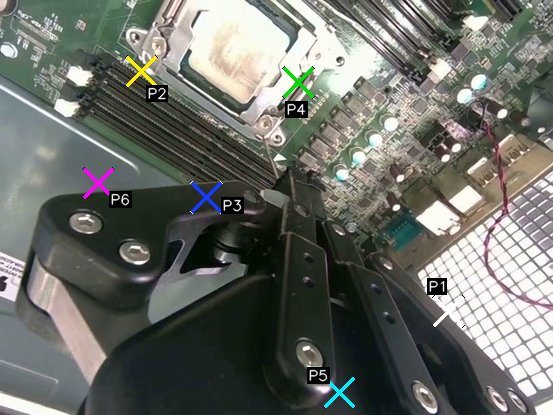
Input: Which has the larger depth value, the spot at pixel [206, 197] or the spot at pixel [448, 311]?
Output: the spot at pixel [448, 311]
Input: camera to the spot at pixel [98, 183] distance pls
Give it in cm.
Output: 21.2 cm
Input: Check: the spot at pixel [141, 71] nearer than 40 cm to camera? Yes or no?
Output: yes
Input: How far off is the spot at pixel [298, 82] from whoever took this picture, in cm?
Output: 18.5 cm
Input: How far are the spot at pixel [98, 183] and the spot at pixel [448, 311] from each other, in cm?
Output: 21.8 cm
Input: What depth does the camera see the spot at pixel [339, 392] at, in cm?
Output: 6.5 cm
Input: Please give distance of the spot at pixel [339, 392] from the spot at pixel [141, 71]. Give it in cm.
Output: 18.5 cm
